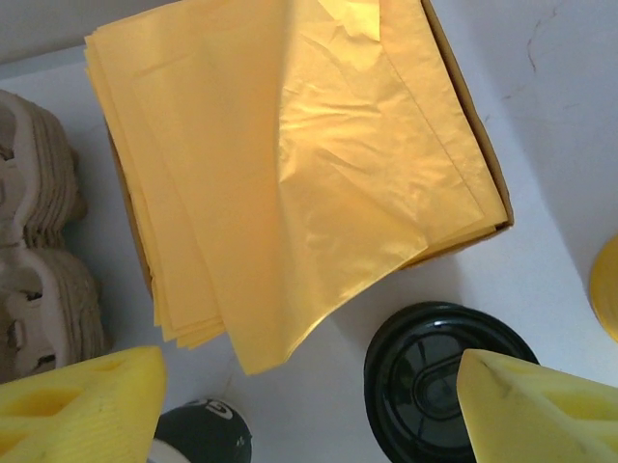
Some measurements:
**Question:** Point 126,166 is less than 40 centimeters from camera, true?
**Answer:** yes

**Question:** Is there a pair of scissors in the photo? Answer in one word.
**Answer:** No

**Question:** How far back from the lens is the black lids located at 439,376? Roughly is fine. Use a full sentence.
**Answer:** The scene depth at the black lids located at 439,376 is 21 centimeters.

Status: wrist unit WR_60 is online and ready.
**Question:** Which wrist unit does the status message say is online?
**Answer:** The status message says wrist unit WR_60 is online.

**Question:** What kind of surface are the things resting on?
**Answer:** They are resting on a plain, pale white or grey surface.

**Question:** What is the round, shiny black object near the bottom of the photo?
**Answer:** It looks like a black plastic lid.

